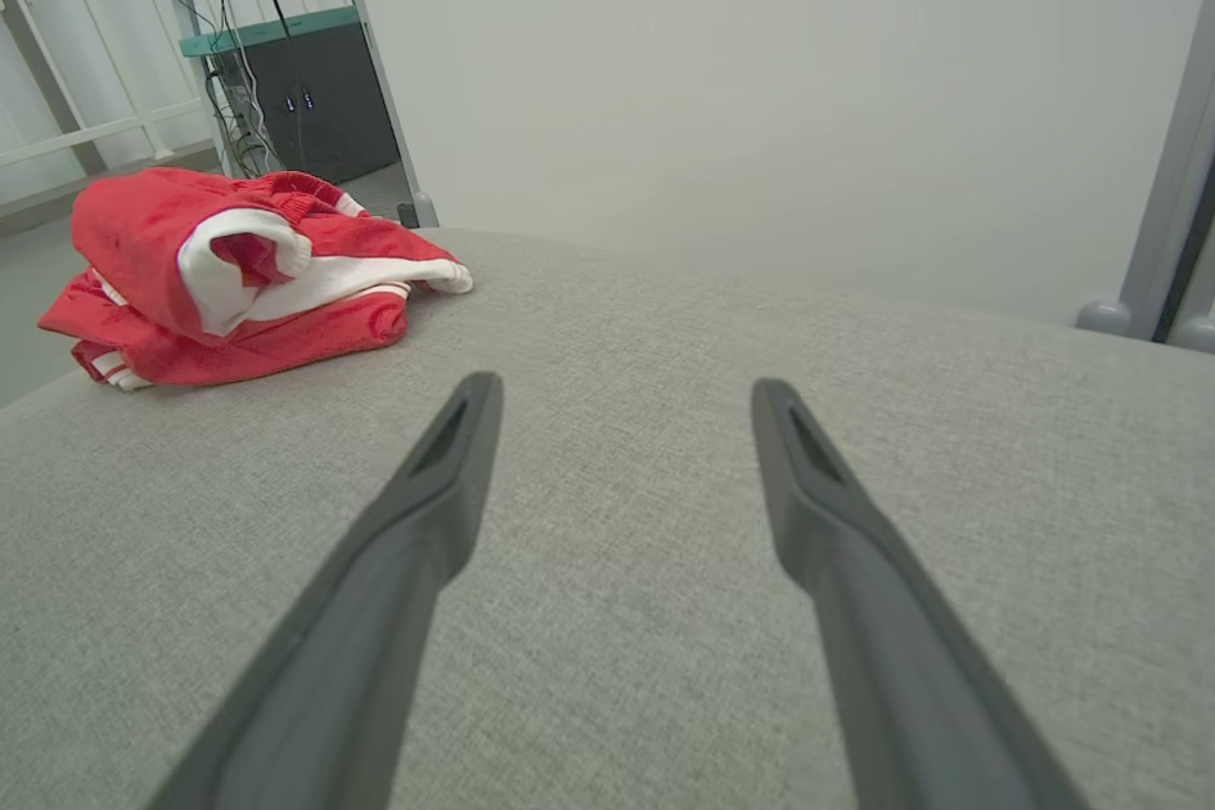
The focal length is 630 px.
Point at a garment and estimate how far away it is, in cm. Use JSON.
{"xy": [224, 274], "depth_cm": 28.9}
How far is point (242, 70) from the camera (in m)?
1.765
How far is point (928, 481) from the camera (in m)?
0.217
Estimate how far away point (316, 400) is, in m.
0.315
